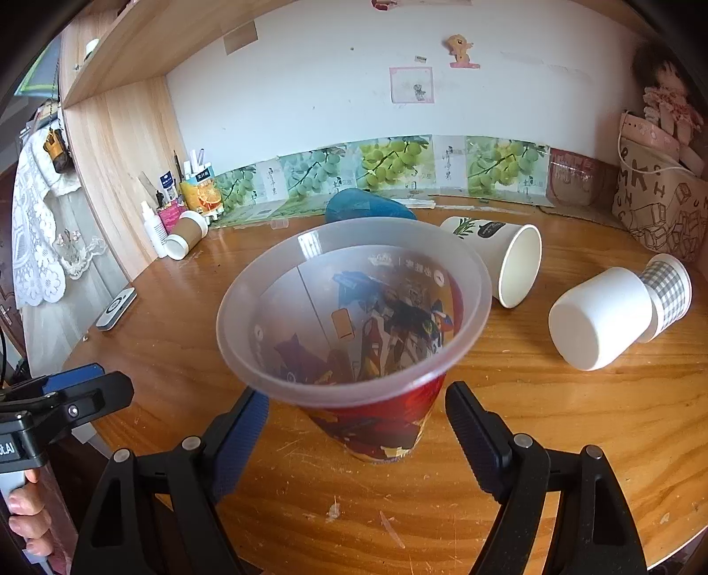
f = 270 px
The distance from the camera to pixel column 492, row 188 is 417 mm.
The estimated distance from pixel column 492, row 188 to pixel column 502, row 249 is 324 mm.
Looking through the camera, pixel column 502, row 249 is about 182 mm away.
Of pixel column 254, row 131 and pixel column 132, row 327, the one with the larger depth is pixel column 254, row 131.
Pixel column 326, row 501 lies at roughly 129 mm from the camera.
